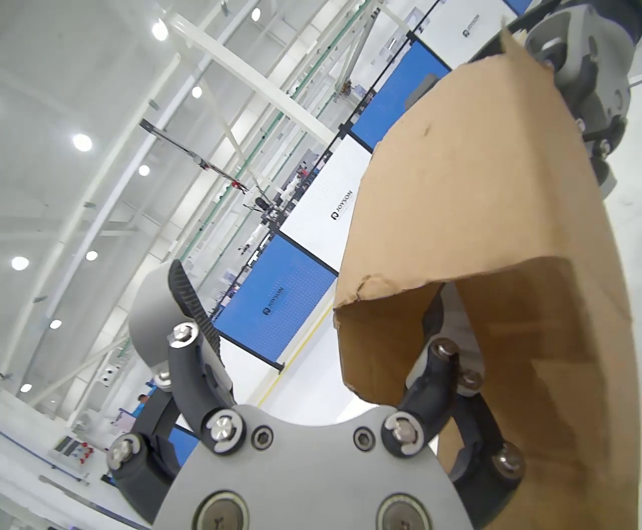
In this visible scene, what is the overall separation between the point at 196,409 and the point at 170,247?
225.72 inches

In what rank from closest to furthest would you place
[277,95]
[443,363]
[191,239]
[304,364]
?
[443,363], [304,364], [277,95], [191,239]

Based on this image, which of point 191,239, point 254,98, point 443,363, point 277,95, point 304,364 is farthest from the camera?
point 191,239

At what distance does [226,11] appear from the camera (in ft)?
9.80

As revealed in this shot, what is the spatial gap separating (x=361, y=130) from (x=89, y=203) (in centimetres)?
354.3

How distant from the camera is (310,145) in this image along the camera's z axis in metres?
4.69

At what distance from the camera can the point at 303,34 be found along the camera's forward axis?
437.5cm

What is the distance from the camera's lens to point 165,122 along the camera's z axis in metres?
3.20

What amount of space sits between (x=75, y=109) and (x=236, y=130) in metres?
2.64

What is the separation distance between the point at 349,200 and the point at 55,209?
368.0 centimetres

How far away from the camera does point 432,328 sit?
0.10 meters

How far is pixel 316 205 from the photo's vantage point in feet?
9.21

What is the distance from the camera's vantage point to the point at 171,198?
4591mm

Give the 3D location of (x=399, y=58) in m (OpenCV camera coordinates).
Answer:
(1.056, -2.590, 2.770)

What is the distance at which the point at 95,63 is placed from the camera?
237.2 centimetres

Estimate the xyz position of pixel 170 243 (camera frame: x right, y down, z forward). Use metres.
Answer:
(-2.993, -0.597, 4.968)

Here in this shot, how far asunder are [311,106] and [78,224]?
4648 millimetres

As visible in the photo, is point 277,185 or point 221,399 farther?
point 277,185

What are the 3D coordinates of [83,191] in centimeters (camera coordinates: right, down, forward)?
(-298.0, -104.2, 293.7)

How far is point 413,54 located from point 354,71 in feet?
8.62

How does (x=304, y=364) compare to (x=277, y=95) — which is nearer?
(x=304, y=364)

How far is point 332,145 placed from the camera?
290.0 cm
